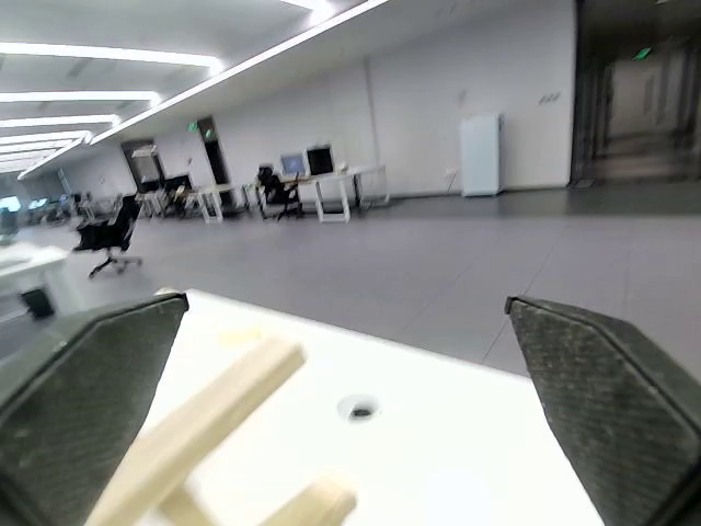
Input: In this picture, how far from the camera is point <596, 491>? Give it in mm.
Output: 65 mm
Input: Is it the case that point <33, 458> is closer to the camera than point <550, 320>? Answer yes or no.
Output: Yes
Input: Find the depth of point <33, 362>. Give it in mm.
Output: 55 mm
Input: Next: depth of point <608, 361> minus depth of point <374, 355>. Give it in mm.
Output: -444 mm
